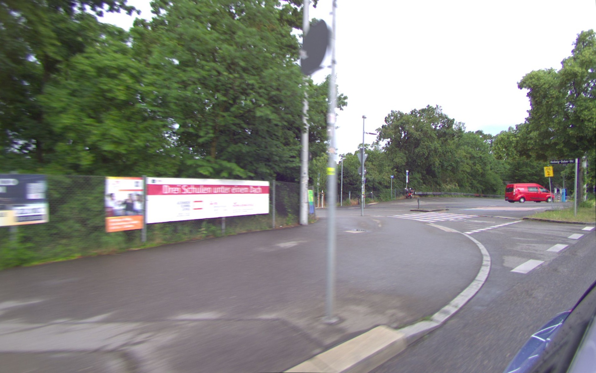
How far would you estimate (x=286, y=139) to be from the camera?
12674mm

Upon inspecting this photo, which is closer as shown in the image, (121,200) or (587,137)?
(121,200)

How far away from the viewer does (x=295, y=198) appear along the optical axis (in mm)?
12687

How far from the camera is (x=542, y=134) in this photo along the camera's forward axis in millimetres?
21776

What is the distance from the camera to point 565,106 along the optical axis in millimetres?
20190

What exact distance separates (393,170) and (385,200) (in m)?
4.77

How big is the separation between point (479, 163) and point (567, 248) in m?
57.3

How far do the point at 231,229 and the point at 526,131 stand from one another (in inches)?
909

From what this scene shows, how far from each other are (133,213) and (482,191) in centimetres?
6760

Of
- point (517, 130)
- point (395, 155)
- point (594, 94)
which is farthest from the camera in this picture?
point (395, 155)

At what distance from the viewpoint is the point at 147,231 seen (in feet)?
23.1

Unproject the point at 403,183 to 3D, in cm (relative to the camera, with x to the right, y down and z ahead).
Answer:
(1490, 5, 4189)

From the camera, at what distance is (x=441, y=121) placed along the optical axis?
4268cm

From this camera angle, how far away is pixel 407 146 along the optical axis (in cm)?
4738

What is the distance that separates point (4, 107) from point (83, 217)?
462 centimetres

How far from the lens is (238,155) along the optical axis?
9.39 meters

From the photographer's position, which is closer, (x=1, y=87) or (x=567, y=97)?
(x=1, y=87)

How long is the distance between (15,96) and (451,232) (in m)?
13.7

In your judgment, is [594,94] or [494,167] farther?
[494,167]

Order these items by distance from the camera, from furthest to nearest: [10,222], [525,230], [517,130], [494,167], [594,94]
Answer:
[494,167] → [517,130] → [594,94] → [525,230] → [10,222]

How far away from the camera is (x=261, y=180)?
978 centimetres

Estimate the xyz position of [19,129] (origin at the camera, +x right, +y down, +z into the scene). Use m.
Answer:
(-7.68, -1.44, 8.61)

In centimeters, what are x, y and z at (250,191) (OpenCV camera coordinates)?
(-134, 24, 939)
